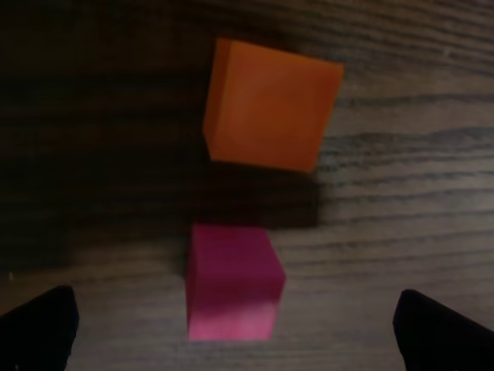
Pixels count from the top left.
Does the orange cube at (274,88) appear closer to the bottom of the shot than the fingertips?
No
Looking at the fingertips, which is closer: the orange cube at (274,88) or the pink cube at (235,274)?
The pink cube
